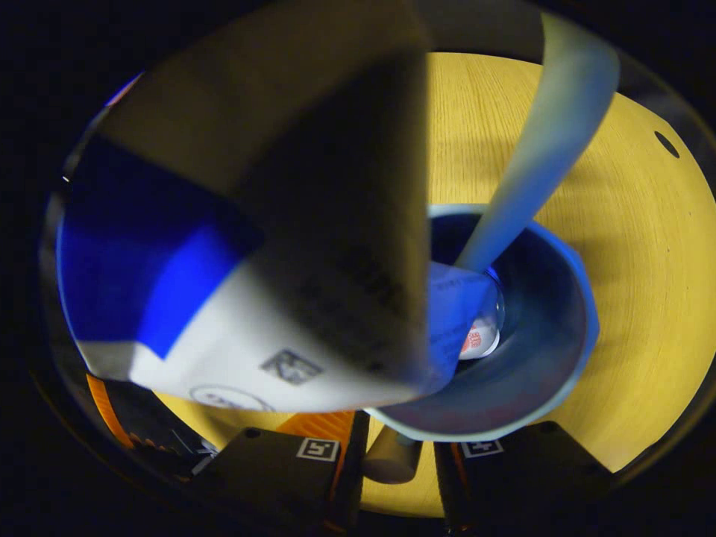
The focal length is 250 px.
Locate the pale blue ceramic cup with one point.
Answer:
[514,358]

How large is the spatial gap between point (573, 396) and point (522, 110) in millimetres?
281

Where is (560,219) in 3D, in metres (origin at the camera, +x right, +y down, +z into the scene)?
(0.139, -0.041, 0.120)

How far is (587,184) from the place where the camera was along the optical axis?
0.361 ft

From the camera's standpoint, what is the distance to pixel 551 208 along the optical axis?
0.407ft

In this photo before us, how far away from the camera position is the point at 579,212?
4.46 inches

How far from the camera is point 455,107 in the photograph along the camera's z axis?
15.9cm

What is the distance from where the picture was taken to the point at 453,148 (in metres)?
0.155

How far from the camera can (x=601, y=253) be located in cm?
10.3

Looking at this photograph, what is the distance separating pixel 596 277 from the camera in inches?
4.10

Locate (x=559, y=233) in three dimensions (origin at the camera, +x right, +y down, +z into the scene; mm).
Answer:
(136, -30, 121)

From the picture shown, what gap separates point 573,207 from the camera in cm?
11.6
